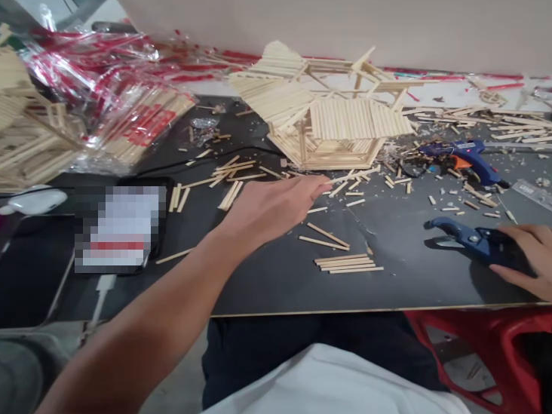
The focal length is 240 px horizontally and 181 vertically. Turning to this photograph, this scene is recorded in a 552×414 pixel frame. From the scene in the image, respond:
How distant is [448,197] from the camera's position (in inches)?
12.64

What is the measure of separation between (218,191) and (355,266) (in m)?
0.233

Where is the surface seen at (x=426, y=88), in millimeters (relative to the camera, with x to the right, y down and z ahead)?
(301, -317, 429)

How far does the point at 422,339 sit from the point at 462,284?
646mm

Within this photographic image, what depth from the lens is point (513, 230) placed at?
248 millimetres

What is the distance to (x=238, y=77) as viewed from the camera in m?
0.302

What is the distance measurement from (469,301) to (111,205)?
46.8 centimetres

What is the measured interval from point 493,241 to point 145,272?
1.472ft

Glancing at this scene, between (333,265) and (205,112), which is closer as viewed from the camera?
(333,265)

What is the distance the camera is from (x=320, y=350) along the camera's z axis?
0.306 meters

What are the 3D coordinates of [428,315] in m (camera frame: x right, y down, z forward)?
(0.450, 0.425, 0.631)

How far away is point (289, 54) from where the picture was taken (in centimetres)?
32.3

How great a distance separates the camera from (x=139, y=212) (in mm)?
359

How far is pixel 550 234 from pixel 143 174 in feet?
1.767

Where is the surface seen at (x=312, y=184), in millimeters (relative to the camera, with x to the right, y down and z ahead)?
(39, -31, 248)

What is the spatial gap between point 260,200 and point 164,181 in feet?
0.659

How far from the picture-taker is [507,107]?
388mm

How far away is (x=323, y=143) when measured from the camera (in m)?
0.380

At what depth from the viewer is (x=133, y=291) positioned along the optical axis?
32.7cm
